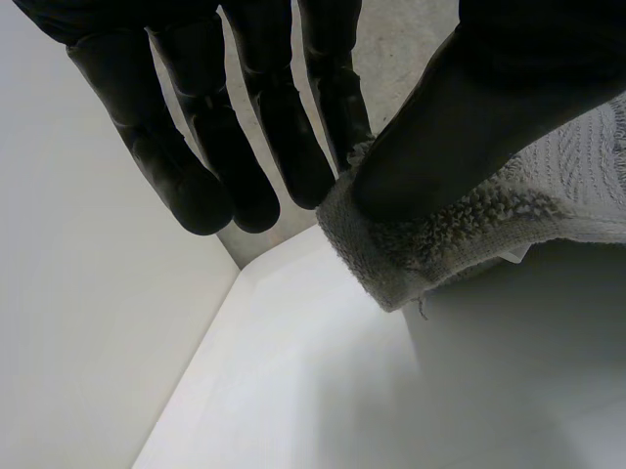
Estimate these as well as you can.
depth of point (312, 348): 29.9 centimetres
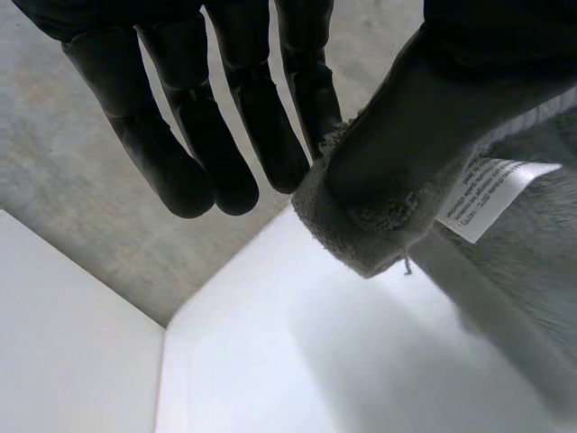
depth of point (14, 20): 50.1 centimetres
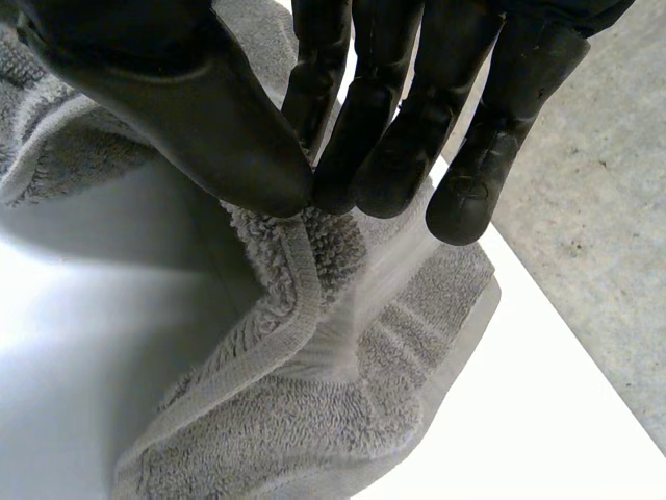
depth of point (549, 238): 60.0 centimetres
